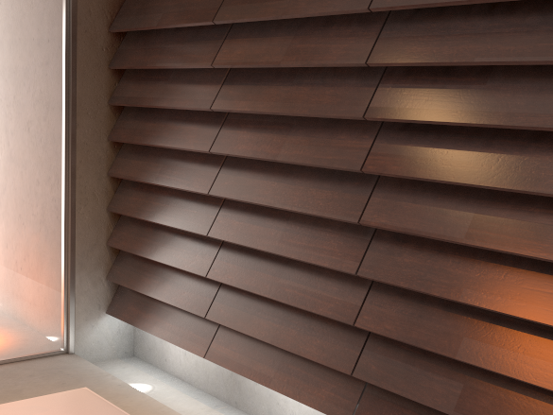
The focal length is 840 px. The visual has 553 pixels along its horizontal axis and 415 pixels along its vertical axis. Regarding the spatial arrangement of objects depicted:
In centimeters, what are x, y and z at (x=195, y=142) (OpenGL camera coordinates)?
(-37, 30, -388)

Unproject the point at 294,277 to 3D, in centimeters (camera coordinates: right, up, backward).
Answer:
(7, -28, -341)

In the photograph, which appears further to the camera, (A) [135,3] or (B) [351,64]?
(A) [135,3]

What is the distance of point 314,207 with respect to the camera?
127 inches

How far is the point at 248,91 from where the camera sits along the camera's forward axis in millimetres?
3581

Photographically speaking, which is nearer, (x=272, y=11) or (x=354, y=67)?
(x=354, y=67)

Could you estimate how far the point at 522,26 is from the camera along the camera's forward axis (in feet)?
8.15

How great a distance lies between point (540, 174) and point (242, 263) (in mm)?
1600

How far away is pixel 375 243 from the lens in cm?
304

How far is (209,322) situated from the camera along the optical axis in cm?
397

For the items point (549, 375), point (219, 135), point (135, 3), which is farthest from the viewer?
point (135, 3)

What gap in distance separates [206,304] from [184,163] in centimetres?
69

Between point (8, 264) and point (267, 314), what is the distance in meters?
1.52

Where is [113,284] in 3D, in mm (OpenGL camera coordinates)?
(-887, -419, -4660)

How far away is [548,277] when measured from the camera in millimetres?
2465

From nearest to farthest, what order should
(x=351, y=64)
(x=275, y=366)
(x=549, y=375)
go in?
(x=549, y=375), (x=351, y=64), (x=275, y=366)

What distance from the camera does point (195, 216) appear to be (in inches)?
155

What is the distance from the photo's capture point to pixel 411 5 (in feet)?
9.05

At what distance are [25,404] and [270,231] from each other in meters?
1.36

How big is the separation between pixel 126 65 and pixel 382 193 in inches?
73.9

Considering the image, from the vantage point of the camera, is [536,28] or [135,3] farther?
[135,3]

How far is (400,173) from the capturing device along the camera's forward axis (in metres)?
2.84

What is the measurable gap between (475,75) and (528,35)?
26cm
